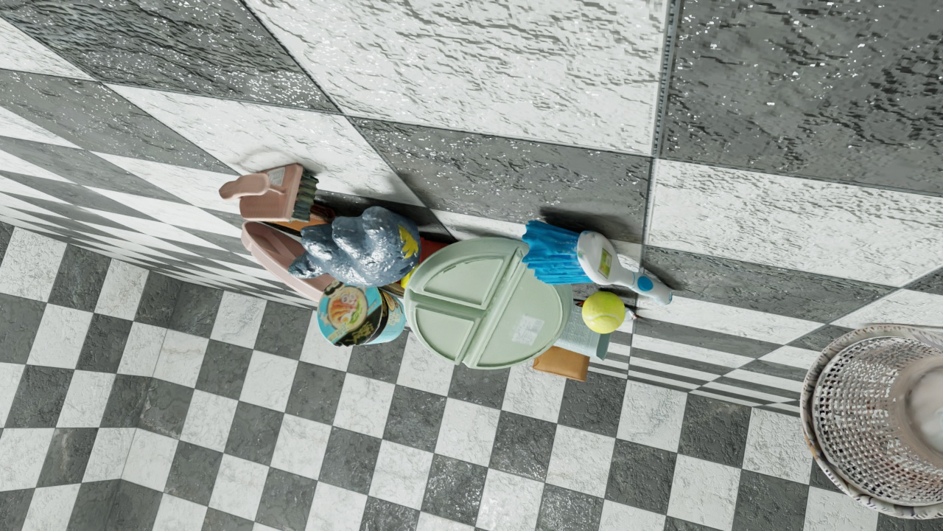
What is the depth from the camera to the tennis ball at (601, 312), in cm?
103.5
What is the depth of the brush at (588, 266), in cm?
80.5
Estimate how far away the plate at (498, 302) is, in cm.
90.6
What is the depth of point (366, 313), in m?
0.995
